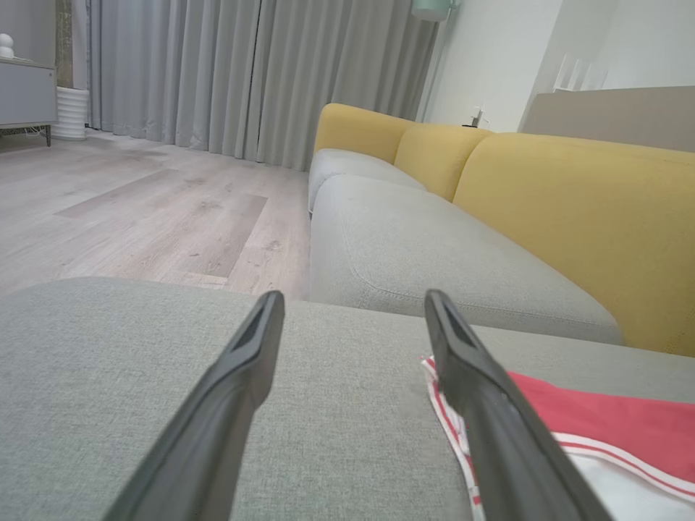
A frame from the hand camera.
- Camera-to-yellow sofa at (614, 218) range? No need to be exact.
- 771 millimeters
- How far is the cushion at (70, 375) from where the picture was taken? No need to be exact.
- 226 millimeters
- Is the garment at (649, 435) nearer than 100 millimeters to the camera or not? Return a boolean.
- false
